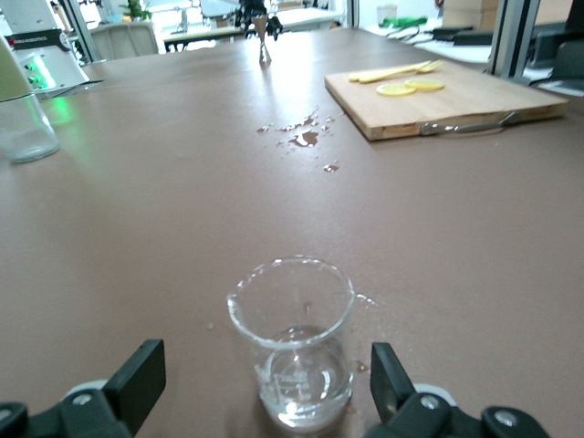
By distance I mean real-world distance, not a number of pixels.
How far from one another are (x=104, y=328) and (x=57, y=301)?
0.05m

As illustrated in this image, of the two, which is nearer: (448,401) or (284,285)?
(448,401)

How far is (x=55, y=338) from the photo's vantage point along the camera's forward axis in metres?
0.21

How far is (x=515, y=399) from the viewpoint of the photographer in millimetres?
151

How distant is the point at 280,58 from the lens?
3.416ft

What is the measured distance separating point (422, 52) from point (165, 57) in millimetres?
1039

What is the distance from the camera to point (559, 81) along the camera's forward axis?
0.53 metres

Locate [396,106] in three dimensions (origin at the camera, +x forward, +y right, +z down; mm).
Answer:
(464, 135, -151)

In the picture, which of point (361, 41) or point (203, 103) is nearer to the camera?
point (203, 103)

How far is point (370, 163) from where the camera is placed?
1.200ft

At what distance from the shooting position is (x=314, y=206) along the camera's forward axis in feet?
1.01

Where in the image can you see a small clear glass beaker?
(294,351)

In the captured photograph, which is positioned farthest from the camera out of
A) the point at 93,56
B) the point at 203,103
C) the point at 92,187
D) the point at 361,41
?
the point at 93,56

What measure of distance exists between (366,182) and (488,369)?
20.2 cm

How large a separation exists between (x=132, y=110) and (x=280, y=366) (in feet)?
2.20

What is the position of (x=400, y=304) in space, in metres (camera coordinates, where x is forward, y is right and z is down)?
(0.203, 0.061, 0.048)

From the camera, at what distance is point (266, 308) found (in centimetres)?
21.2

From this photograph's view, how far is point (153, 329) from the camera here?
207mm
